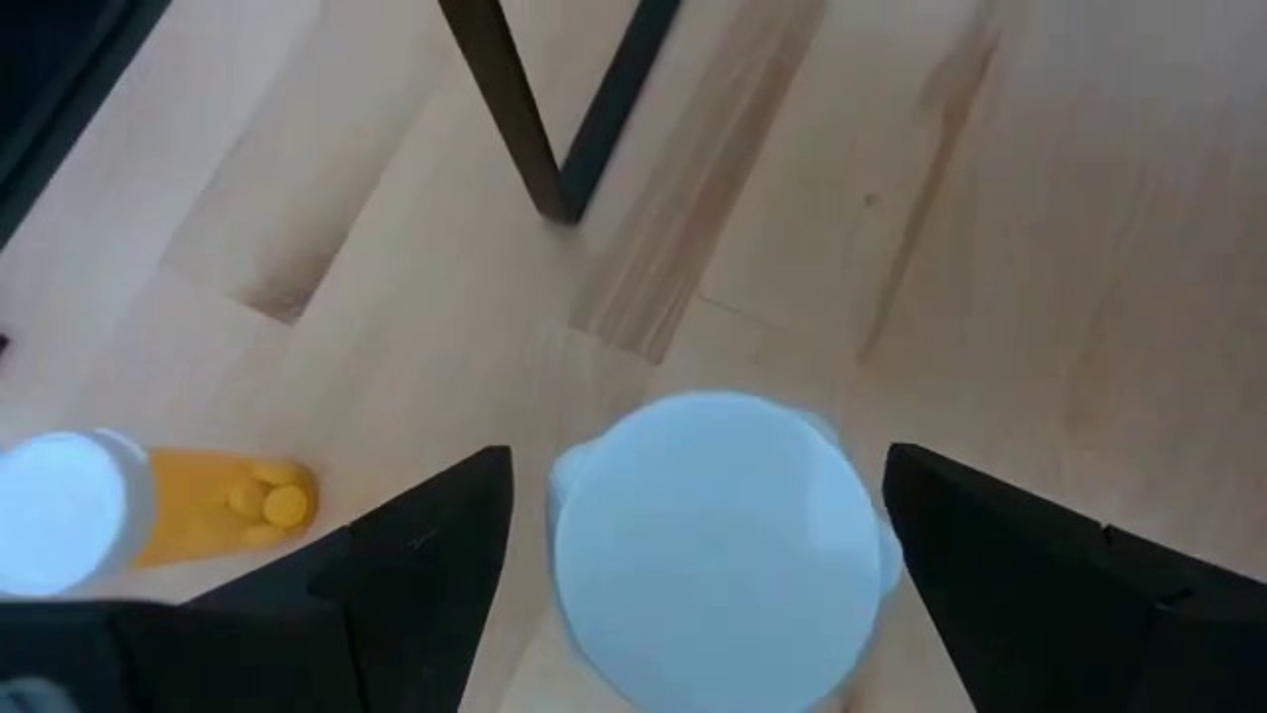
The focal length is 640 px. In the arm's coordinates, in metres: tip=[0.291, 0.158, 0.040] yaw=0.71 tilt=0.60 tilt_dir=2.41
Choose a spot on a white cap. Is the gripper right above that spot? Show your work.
White cap: pixel (76, 482)
Where the gripper would land: (694, 480)
Offset right in the image ≈ -0.098 m
Offset up in the image ≈ -0.003 m
Image right, in the arm's axes = (cos(yaw), sin(yaw)) = (cos(0.71), sin(0.71)) = (0.758, 0.652)
Image up, in the arm's axes = (-sin(yaw), cos(yaw)) = (-0.652, 0.758)
Move = offset right × image right + offset up × image up = -0.098 × (0.758, 0.652) + (-0.003) × (-0.652, 0.758) = (-0.072, -0.066) m
Goal = tip + move = (0.291, 0.158) + (-0.072, -0.066) = (0.219, 0.092) m
Length of the move = √((-0.072)² + (-0.066)²) = 0.098 m
Lined up (within 0.02 m)? 0.098 ≥ 0.02, so no
